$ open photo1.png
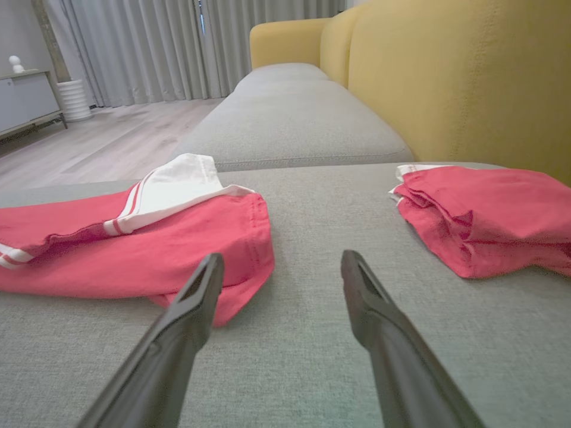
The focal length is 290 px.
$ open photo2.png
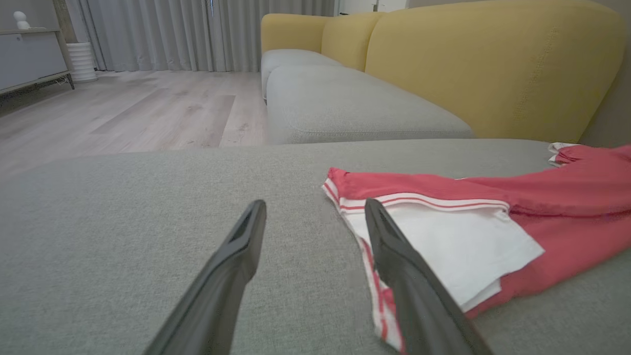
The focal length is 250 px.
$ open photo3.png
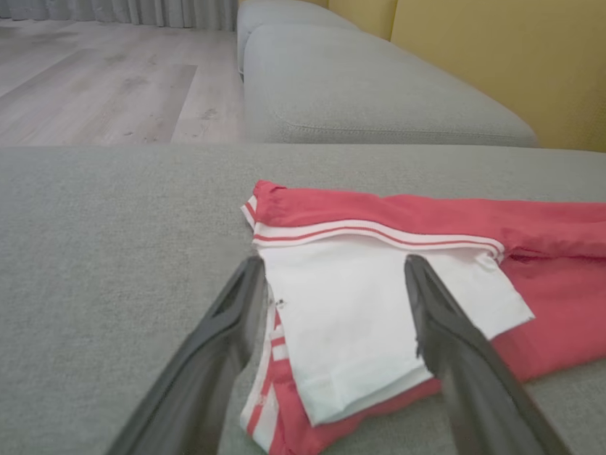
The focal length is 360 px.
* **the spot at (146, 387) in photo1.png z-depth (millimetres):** 58
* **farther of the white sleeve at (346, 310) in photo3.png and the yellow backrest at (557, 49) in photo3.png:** yellow backrest
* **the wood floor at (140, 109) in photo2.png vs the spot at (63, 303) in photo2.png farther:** wood floor at (140, 109) in photo2.png
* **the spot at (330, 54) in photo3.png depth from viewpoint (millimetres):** 891
